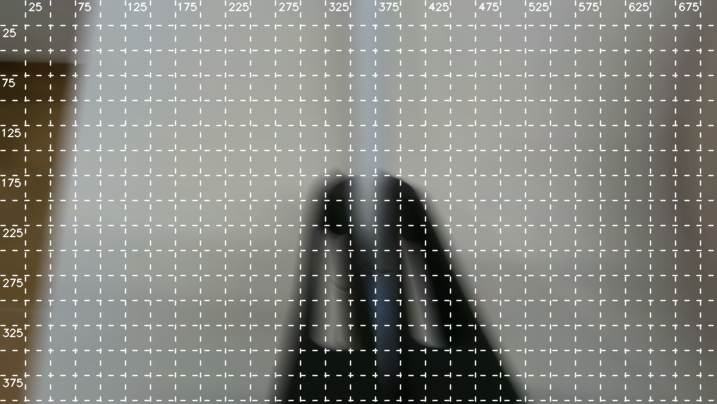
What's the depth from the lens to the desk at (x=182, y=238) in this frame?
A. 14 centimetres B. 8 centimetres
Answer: A
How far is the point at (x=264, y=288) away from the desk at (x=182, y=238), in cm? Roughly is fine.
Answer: 3 centimetres
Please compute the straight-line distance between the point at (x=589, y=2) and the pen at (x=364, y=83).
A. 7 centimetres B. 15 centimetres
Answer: A
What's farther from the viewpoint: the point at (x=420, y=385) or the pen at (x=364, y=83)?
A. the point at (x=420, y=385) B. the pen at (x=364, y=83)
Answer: B
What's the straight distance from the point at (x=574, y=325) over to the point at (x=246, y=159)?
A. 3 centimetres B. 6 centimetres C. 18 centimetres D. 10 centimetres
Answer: D
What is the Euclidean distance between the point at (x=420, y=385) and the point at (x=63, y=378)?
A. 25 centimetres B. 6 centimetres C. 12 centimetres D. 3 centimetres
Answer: C
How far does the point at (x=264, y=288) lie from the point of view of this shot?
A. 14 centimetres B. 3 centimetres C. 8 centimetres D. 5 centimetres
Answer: A
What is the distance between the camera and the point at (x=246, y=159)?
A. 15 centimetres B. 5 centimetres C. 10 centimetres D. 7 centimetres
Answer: A
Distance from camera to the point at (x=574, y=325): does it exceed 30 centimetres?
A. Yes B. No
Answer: B
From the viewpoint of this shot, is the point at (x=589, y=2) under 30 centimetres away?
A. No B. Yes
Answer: B
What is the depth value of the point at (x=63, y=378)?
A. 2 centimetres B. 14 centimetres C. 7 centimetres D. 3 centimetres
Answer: B
